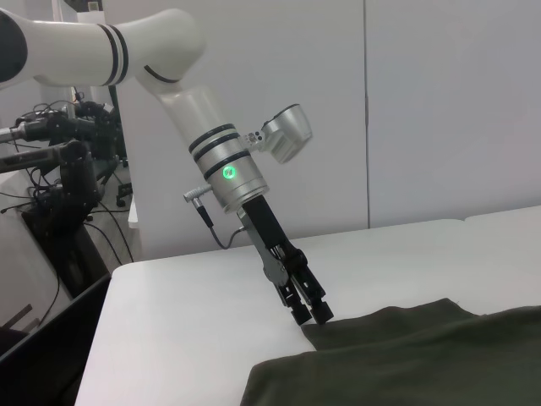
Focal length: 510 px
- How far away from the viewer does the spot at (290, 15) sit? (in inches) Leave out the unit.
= 31.0
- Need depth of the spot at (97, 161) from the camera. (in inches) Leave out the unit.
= 68.2
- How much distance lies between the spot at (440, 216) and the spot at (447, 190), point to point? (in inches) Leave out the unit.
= 1.9
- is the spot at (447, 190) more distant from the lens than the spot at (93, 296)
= yes
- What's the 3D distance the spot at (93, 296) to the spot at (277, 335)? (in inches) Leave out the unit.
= 12.1
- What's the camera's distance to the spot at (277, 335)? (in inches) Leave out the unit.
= 22.6
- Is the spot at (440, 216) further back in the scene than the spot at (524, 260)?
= yes
